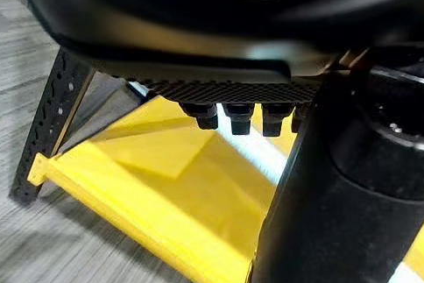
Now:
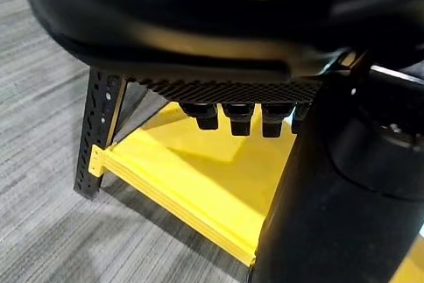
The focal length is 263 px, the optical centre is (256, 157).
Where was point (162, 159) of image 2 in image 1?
[108, 170]
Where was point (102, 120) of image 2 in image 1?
[50, 130]
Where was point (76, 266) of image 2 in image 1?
[6, 277]
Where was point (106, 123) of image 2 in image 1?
[54, 133]
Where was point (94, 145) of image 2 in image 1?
[38, 154]
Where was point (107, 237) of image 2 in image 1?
[41, 248]
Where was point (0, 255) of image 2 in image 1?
out of view
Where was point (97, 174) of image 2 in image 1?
[36, 183]
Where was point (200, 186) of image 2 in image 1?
[145, 198]
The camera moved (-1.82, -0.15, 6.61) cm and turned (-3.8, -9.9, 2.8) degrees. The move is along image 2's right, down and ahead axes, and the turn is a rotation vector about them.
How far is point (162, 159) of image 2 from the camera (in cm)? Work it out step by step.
Same point in image 1: (108, 170)
Lens distortion: small
Corrected for the turn = (108, 170) rotated by (3.8, 9.9, -2.8) degrees = (164, 158)
Parallax in x = 164 - 162 = 2 px, too small to triangulate
Depth by eye: about 50.0 cm
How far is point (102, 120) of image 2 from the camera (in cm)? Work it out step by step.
Same point in image 1: (50, 130)
Lens distortion: small
Corrected for the turn = (50, 130) rotated by (3.8, 9.9, -2.8) degrees = (113, 124)
Parallax in x = 113 - 102 = 11 px
Pixels from centre = 113 - 256 = -143 px
Depth = (focal length * move right - pixels from centre * move ahead) / parallax = (263 * (-1.82) - (-143) * 6.61) / 11 = (-478.66 - (-945.23)) / 11 = 466.57 / 11 = 42.4 cm
